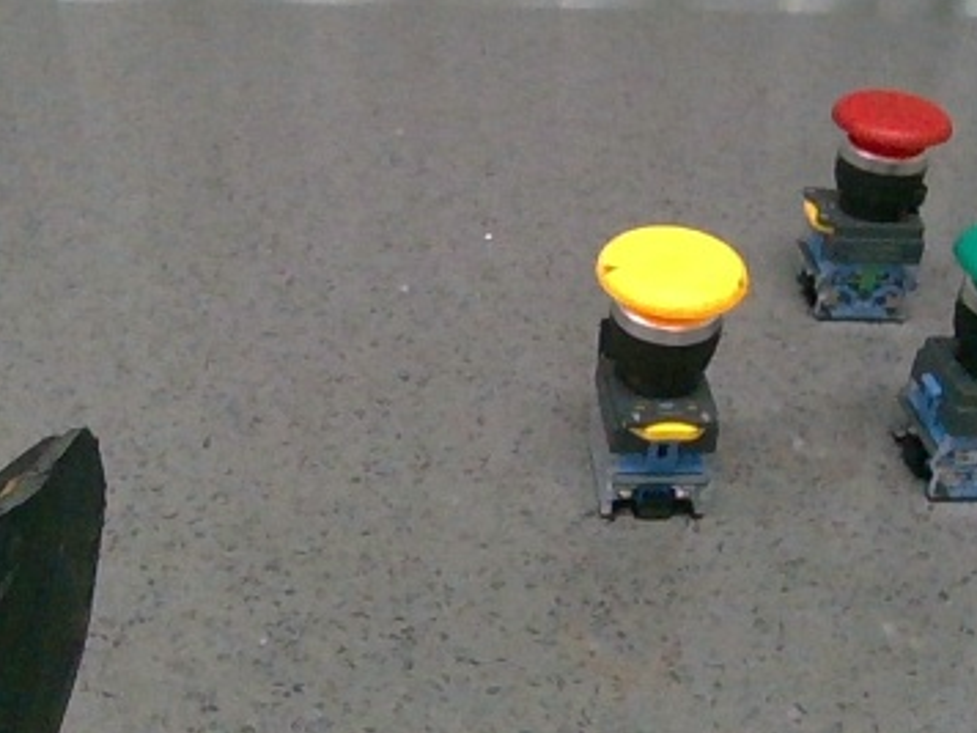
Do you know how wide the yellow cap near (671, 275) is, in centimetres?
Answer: 3.8cm.
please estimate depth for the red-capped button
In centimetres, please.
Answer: 35.6cm.
